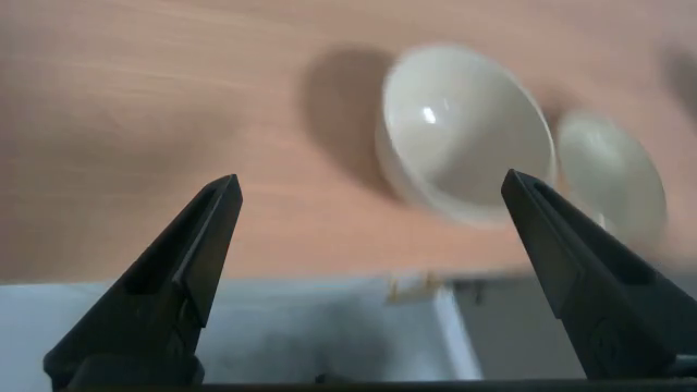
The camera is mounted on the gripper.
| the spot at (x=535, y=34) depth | 46 centimeters |
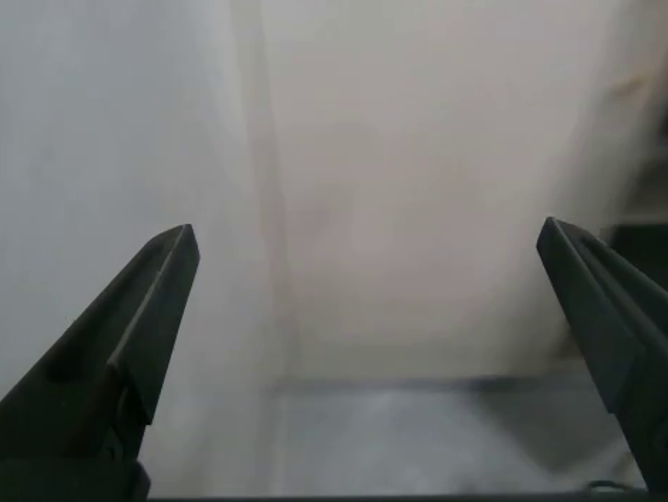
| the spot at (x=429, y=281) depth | 60 centimeters |
